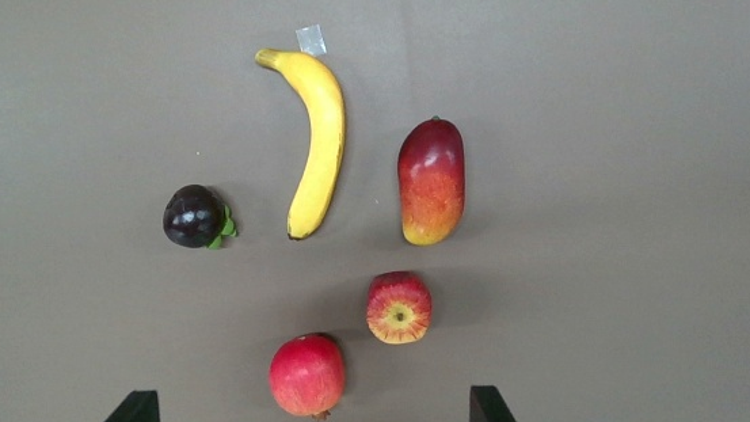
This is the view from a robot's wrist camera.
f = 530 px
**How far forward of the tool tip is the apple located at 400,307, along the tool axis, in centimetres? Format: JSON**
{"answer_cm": 32.7}

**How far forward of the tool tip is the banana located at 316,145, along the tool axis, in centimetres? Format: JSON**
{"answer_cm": 34.7}

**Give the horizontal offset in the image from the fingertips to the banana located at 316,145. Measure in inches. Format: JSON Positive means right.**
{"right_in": -0.9}

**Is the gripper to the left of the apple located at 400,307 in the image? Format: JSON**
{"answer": true}

